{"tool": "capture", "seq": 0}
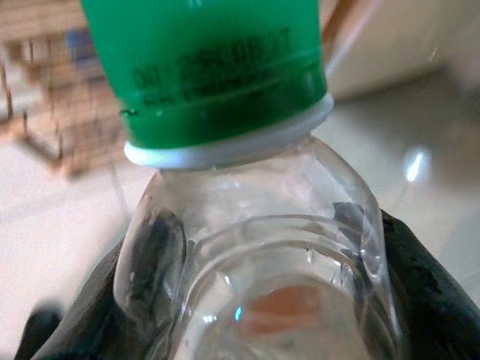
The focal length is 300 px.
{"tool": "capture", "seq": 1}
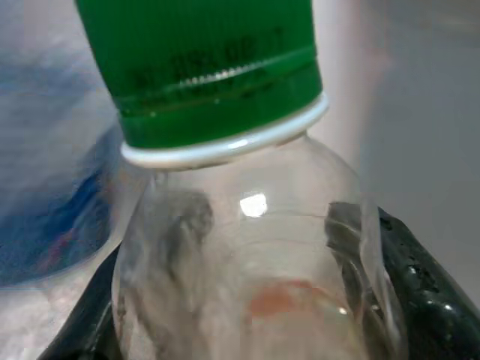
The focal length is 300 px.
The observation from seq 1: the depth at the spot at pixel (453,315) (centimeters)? 5.7
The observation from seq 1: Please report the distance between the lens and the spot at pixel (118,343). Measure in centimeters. 6.2
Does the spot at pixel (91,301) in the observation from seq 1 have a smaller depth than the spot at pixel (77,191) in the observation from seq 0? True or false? true
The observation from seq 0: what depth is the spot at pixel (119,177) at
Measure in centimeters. 71.6
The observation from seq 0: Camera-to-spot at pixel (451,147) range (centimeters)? 86.9
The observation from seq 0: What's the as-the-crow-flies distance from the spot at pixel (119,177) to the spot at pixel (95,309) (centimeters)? 70.6
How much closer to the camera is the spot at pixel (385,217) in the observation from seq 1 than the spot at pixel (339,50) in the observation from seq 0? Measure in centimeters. 42.6
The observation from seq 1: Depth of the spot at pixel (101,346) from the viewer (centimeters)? 6.3
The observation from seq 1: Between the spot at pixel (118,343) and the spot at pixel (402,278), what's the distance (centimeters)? 6.1
